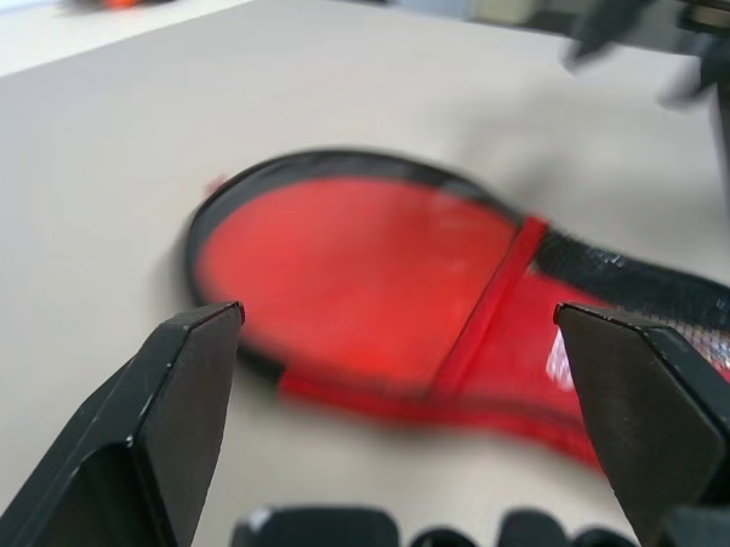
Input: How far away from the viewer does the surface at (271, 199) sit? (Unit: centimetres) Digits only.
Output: 26.2
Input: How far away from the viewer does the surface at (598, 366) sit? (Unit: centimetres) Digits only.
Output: 8.7
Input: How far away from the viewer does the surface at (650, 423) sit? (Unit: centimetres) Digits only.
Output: 7.1
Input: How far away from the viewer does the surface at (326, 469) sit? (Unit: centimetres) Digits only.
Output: 14.6
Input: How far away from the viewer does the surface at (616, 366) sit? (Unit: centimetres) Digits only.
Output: 8.1
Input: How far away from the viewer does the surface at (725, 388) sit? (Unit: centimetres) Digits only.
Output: 6.5
